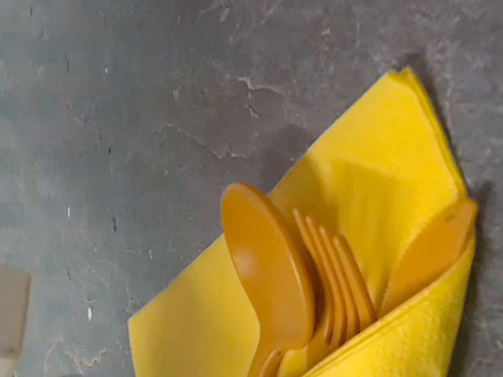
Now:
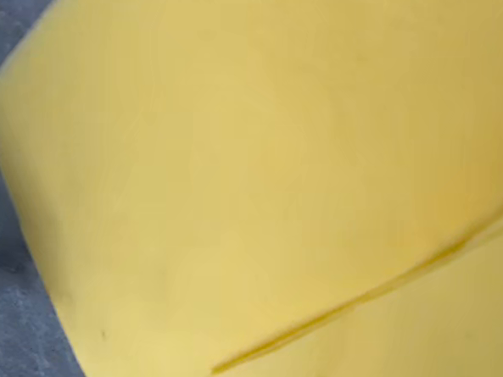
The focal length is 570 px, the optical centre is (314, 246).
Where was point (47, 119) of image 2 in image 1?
[155, 359]
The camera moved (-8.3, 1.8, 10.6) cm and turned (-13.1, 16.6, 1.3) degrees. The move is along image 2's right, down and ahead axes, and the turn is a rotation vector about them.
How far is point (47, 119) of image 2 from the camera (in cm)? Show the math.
Same point in image 1: (155, 359)
Lens distortion: small, but non-square pixels can throw off triangulation
Depth ≈ 11.1 cm
